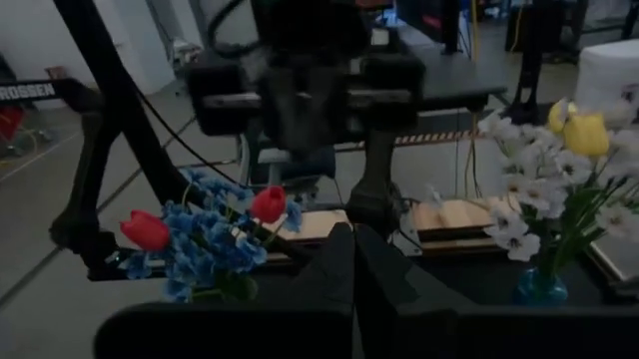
Between the flowers near (211,244) and the spot at (45,251), how far is it? [m] No need to be exact. Answer in a sentence. My estimate is 2.5 m.
Between the spot at (36,204) and the spot at (14,263), how far is it? [m] No need to be exact. Answer in a sentence. My estimate is 0.8 m.
Between the spot at (26,37) and the spot at (557,172), how far is it? [m] No need to be exact. Answer in a sentence. My estimate is 5.9 m.
